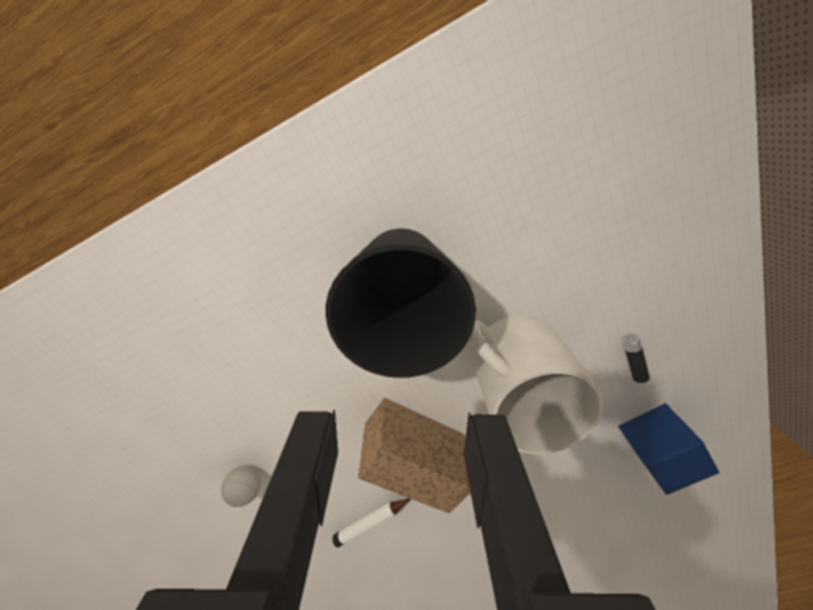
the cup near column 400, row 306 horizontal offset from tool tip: 3 millimeters to the left
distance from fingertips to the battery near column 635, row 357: 290 millimeters
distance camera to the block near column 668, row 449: 329 millimeters
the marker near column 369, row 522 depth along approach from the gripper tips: 186 millimeters
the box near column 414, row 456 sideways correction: 9 millimeters to the right
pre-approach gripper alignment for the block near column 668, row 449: 246 millimeters to the right; 168 millimeters down
